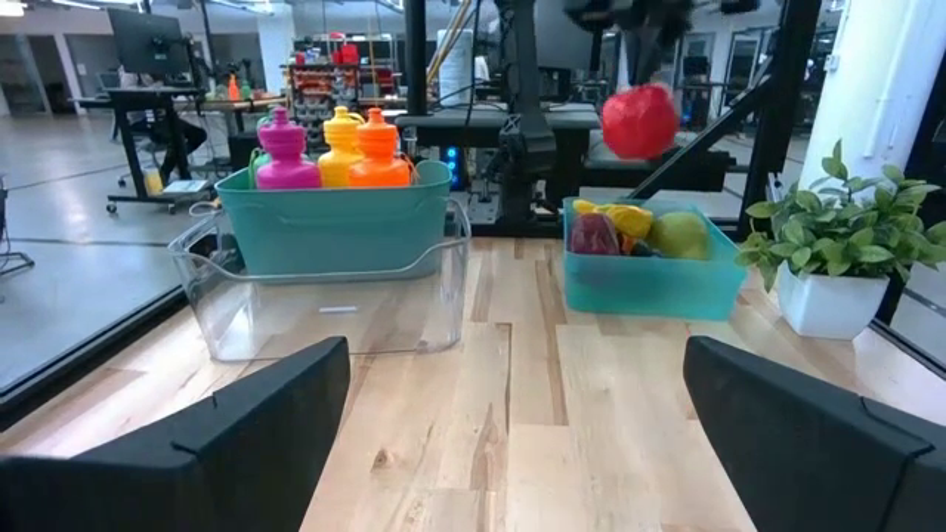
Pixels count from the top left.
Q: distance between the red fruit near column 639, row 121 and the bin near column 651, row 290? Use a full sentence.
The red fruit and the bin are 17.1 centimetres apart.
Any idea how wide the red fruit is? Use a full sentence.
A grasp on the red fruit requires a jaw opening of about 7.4 centimetres.
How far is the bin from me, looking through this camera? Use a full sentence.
The bin sits 49.5 centimetres from the camera.
